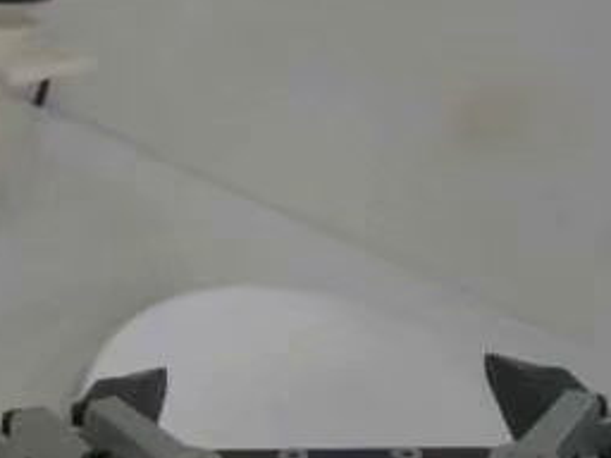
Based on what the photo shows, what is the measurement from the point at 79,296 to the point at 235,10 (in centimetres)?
29.6

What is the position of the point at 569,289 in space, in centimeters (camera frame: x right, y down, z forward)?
(22.0, 5.0, 66.6)

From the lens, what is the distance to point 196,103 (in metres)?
0.658

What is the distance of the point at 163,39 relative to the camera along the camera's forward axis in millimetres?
646

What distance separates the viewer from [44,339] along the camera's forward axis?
39.2 cm

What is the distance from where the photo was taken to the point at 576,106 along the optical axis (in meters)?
0.617

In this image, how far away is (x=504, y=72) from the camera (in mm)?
616

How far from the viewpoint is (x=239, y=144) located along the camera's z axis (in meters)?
0.664

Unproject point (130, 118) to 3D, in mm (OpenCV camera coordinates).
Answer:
(-150, -95, 670)

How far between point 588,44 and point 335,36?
195 mm

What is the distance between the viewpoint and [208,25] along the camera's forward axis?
0.637 meters

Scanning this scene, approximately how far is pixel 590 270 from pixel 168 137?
370 mm

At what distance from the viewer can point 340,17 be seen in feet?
2.035

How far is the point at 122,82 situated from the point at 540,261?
0.380 meters

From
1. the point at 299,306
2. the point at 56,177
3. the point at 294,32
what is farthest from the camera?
the point at 294,32

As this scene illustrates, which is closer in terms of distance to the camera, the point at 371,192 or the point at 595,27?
the point at 595,27

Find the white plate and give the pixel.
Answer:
(289, 351)

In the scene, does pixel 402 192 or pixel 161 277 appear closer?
pixel 161 277
